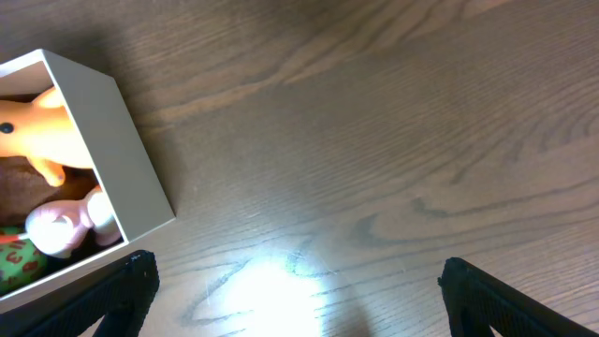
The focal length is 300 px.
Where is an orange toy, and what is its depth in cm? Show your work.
Pixel: (40, 137)
Edges: (20, 103), (59, 185)
Size in pixels = sqrt((59 - 20)^2 + (185 - 103)^2) = 91 px
Physical size ≈ 8.8 cm
Distance from the camera = focal length * physical size / size in pixels = 300 * 8.8 / 91 = 29.0 cm
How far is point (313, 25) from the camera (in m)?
0.355
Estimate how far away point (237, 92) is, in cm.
35.9
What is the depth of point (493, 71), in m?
0.353
